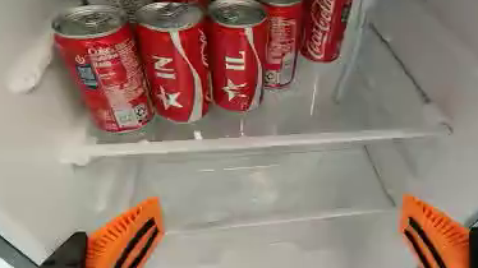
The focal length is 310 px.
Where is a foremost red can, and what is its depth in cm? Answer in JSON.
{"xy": [92, 35], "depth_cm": 22.8}
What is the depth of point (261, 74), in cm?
30.7
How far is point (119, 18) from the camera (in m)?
0.25
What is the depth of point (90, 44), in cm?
22.8
